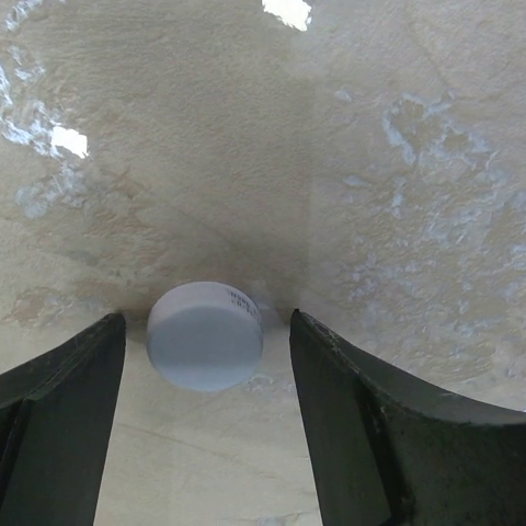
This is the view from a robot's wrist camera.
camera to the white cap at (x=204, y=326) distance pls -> It's roughly 13.8 centimetres from the lens.
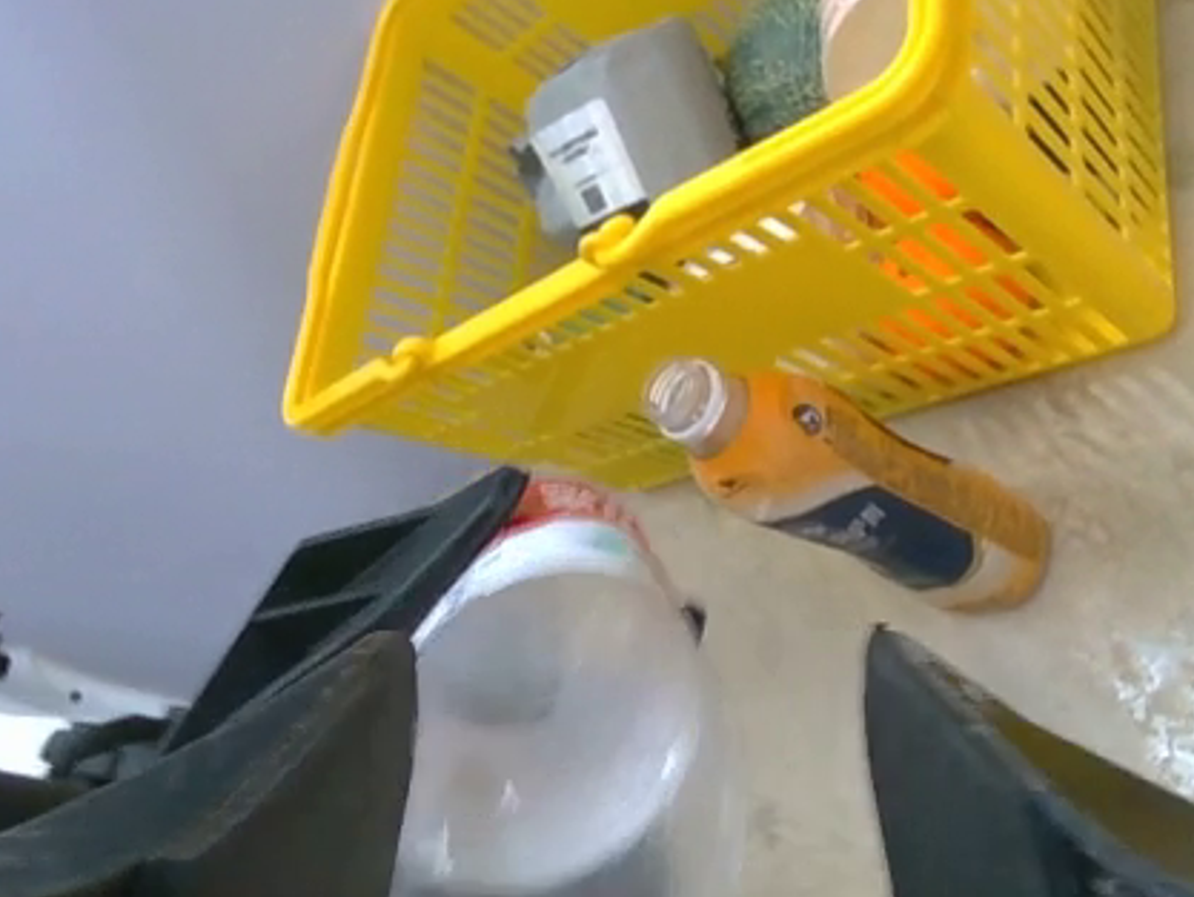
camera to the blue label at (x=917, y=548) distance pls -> It's roughly 47.5 centimetres from the lens.
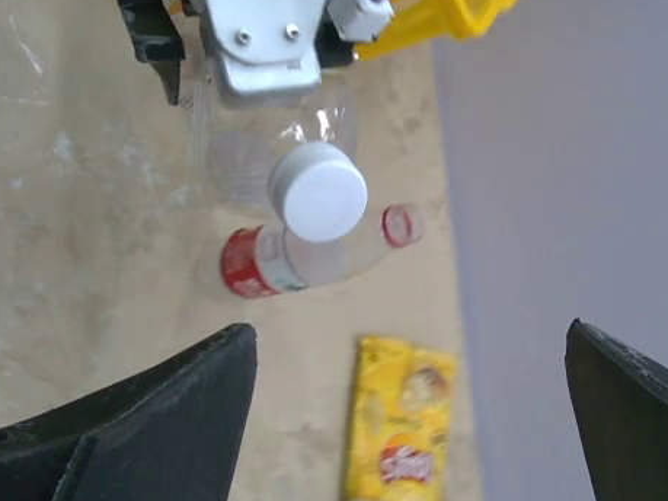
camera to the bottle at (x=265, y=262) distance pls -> It's roughly 45.5 centimetres from the lens.
